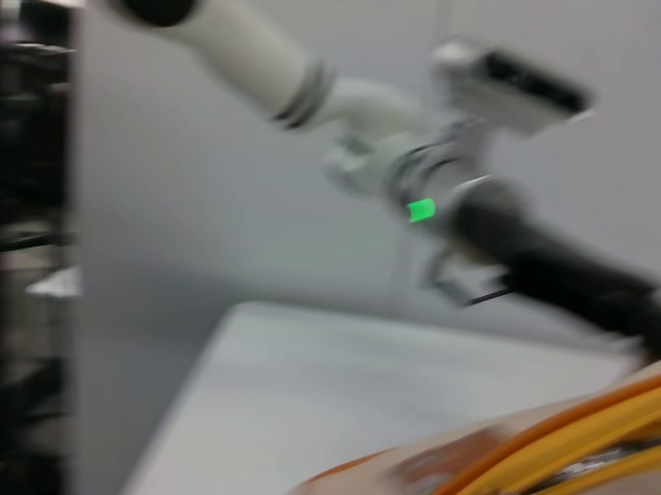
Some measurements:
Q1. How far away does the spot at (101,121) sit from the point where this was shot, in millimetres? A rough figure will do.
A1. 785 millimetres

Q2. Can you tell how far the spot at (368,293) is from the camera, in millimetres? A rough figure will do.
A2. 836 millimetres

Q3. What's the additional depth of the spot at (549,327) compared with the spot at (327,439), in millimetres? A rough figure will do.
A3. 287 millimetres

Q4. Depth estimate for the spot at (601,368), please. (Unit: millimetres) A rough figure will do.
A4. 751 millimetres

Q5. Check whether the distance from the camera to the spot at (130,288) exceeds 400 millimetres. True or false?
A5. True

Q6. So is the spot at (460,343) further from the camera than 400 millimetres, would you say? True or false?
A6. True

